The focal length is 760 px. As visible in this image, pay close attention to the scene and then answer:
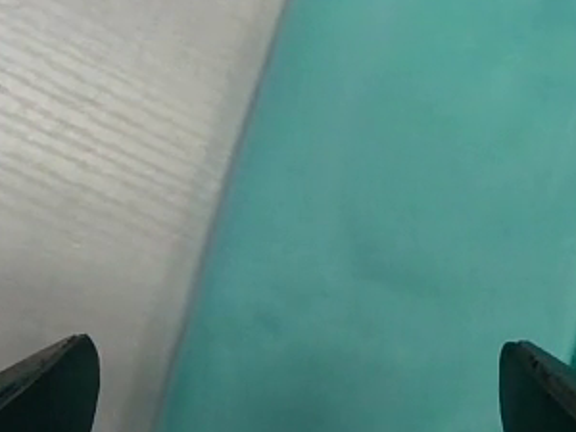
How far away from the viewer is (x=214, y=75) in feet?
0.657

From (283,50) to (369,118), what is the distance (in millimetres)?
31

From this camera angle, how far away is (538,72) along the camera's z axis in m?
0.233

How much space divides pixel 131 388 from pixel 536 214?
132mm

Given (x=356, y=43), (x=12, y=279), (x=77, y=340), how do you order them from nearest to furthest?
1. (x=77, y=340)
2. (x=12, y=279)
3. (x=356, y=43)

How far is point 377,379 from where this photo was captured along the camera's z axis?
0.700 feet

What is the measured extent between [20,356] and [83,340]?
0.161ft

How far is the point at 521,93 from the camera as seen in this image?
23.1 cm

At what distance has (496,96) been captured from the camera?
0.749 feet

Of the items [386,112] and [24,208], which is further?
[386,112]

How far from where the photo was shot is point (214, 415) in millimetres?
197

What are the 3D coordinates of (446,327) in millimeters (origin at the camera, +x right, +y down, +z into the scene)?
(47, 33, 222)

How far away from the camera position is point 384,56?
0.710ft

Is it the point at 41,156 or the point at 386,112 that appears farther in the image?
the point at 386,112

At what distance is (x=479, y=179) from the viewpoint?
0.226 m

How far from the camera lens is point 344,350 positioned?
210mm

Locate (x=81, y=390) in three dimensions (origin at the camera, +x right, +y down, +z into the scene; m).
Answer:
(-0.038, 0.032, 0.140)

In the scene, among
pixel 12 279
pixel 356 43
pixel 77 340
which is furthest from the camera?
pixel 356 43

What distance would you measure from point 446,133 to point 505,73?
0.028m

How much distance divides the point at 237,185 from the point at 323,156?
0.086 feet

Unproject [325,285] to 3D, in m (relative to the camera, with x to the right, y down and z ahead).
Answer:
(0.011, 0.019, 0.208)

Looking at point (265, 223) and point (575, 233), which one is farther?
point (575, 233)
